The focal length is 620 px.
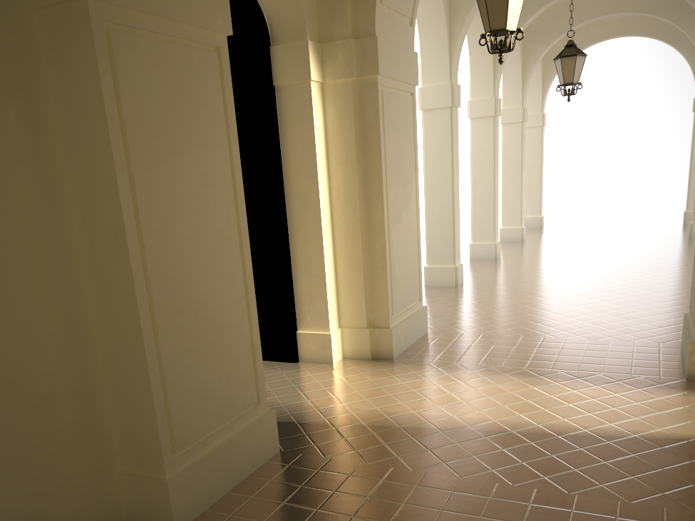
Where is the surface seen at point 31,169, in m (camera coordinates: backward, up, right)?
(-4.04, 0.56, -1.99)

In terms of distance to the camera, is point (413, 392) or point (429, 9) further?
point (429, 9)

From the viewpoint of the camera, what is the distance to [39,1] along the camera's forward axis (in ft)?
13.3

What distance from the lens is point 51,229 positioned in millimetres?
4149

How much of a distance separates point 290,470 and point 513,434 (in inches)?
83.9

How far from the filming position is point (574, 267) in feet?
48.1

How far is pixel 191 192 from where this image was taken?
15.6 feet

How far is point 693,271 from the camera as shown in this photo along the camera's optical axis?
307 inches

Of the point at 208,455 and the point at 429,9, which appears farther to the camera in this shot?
the point at 429,9

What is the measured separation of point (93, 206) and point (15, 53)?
3.18 feet

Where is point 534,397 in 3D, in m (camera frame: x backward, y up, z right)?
(-6.65, -1.48, 2.04)

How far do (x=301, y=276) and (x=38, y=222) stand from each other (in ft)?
15.0

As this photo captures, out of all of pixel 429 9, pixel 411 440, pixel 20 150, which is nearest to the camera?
pixel 20 150

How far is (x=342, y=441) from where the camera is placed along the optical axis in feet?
19.1

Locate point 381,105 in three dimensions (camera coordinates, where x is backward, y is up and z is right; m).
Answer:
(-8.08, 1.88, 0.41)

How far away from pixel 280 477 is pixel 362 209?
409 centimetres

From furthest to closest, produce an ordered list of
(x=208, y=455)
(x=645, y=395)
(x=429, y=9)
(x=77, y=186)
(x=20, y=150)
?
(x=429, y=9) → (x=645, y=395) → (x=208, y=455) → (x=77, y=186) → (x=20, y=150)

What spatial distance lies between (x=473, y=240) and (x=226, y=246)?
12604 millimetres

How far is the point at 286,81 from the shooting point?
7998 mm

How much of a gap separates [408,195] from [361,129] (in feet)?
4.31

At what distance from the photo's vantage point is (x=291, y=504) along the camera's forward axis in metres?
4.69

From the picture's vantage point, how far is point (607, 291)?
11.8 m
